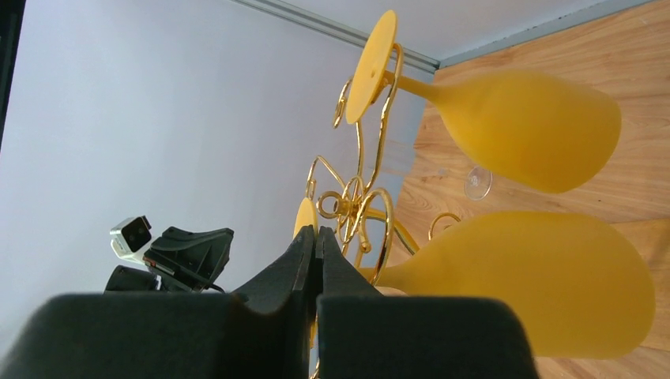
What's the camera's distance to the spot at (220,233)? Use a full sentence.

The picture puts the spot at (220,233) at a depth of 0.469 m.

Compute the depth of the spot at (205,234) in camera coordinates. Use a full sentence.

Measured from the camera, the spot at (205,234) is 0.483 m away.

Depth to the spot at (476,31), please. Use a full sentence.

The camera is separated from the spot at (476,31) by 0.675 m.

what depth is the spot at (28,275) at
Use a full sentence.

The estimated depth of the spot at (28,275) from the camera is 0.810 m.

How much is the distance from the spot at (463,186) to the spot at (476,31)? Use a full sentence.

The distance from the spot at (463,186) to the spot at (476,31) is 0.314 m.

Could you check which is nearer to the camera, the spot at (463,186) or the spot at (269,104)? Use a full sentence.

For the spot at (463,186) versus the spot at (269,104), closer to the camera is the spot at (463,186).

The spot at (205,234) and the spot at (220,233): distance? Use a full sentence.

A string stretched from the spot at (205,234) to the spot at (220,233) would measure 0.030 m.

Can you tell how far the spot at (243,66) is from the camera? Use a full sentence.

The depth of the spot at (243,66) is 0.830 m.

